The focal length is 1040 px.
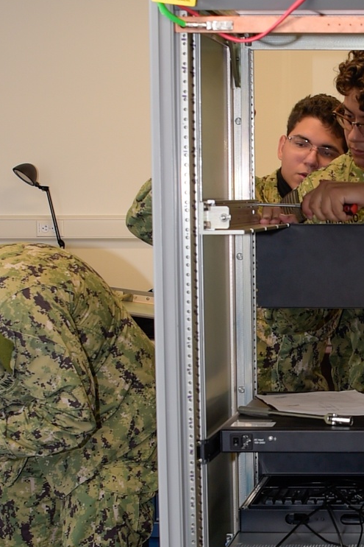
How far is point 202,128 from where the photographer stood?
5.72ft

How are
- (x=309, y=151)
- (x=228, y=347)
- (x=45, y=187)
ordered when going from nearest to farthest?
(x=228, y=347) < (x=309, y=151) < (x=45, y=187)

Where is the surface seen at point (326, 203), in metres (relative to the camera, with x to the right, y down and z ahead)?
(0.27, -0.13, 1.95)

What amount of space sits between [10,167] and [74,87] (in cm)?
48

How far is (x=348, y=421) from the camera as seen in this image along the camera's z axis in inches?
67.9

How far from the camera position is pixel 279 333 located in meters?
2.28

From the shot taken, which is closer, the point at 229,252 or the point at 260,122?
the point at 229,252

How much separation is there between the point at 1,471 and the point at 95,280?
53 centimetres

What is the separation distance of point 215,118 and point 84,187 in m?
3.12

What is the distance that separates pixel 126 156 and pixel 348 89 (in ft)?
9.10

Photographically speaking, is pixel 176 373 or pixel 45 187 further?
pixel 45 187

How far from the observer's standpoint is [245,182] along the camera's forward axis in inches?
80.8

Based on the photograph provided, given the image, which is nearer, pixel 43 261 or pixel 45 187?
pixel 43 261

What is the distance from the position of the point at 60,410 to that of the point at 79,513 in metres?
0.34

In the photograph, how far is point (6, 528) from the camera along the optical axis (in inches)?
99.4

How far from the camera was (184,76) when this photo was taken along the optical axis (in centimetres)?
163

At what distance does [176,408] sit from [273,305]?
0.37 m

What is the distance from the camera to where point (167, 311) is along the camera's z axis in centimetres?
164

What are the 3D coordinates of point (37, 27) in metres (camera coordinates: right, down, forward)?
(-0.68, -1.15, 4.97)

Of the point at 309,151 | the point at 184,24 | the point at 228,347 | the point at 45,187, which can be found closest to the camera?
the point at 184,24

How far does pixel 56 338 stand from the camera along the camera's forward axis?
2.17 meters

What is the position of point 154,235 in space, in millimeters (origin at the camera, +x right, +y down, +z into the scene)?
(-44, -58, 1634)

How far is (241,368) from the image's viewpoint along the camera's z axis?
2.08 meters
